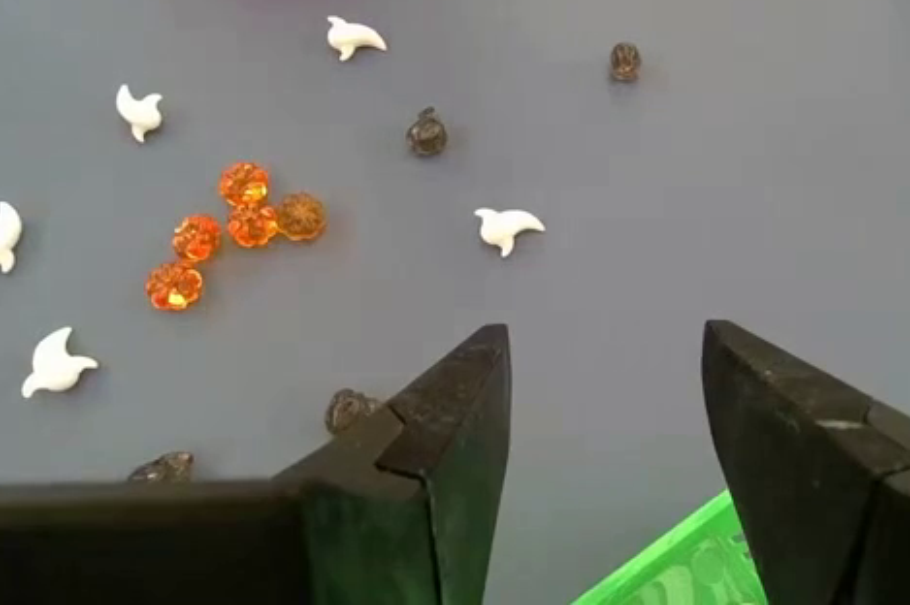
Looking at the gripper, is the orange translucent pumpkin bead near (243,179) off to its left or its right?
left
In which lateral direction, left or right, does the green tray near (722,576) sit relative to the gripper?
From what I can see, right.
Does the dark bead near (427,136) sit on the left-hand side of the gripper in this picture?
Yes.
Forward gap along the approach axis between gripper tips and the green tray? [centimeters]
Around 9.2 cm to go.
image from the wrist: is it up or down to get on the green tray
Should be down.
How far past the fingertips, in the pointing direction, is the orange translucent pumpkin bead near (243,179)? [centimeters]
Around 21.1 cm forward.
